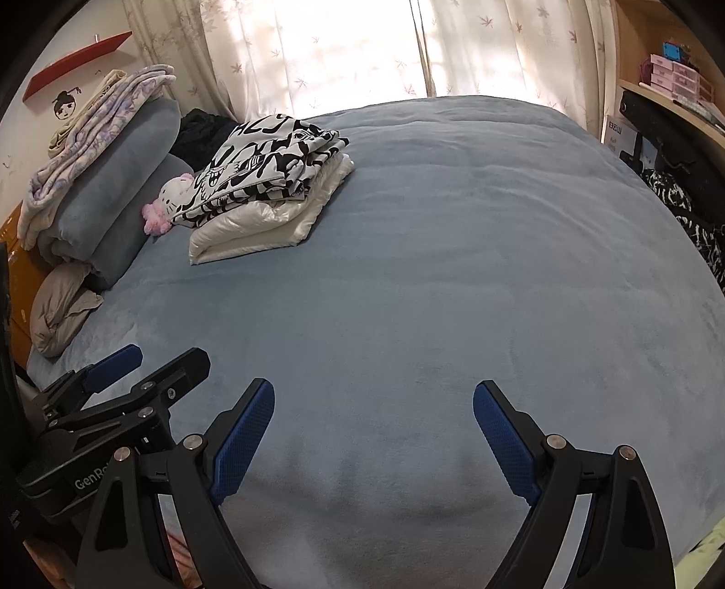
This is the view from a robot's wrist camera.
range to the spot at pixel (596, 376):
291 millimeters
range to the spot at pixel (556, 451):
61 millimeters
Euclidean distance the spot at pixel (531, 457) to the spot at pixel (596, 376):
376 millimeters
